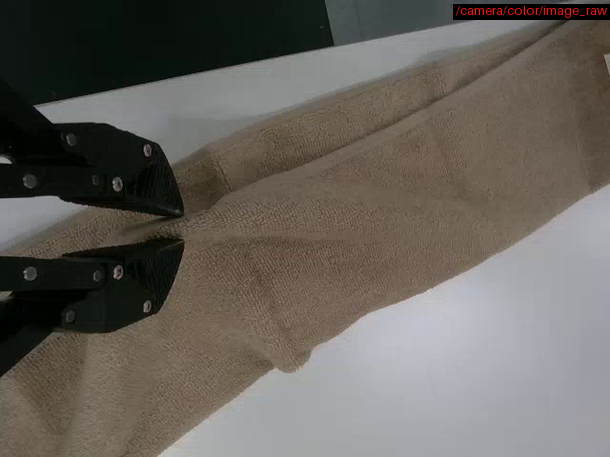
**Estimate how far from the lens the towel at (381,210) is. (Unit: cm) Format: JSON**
{"result_cm": 27.3}

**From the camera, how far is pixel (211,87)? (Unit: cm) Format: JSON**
{"result_cm": 23.4}

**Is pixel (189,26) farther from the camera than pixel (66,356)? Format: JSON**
{"result": true}

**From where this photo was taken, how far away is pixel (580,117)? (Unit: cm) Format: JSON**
{"result_cm": 34.8}

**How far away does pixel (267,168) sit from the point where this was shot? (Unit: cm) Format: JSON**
{"result_cm": 25.6}

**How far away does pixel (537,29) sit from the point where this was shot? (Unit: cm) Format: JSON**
{"result_cm": 31.6}

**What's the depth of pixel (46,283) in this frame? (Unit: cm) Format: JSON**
{"result_cm": 11.3}

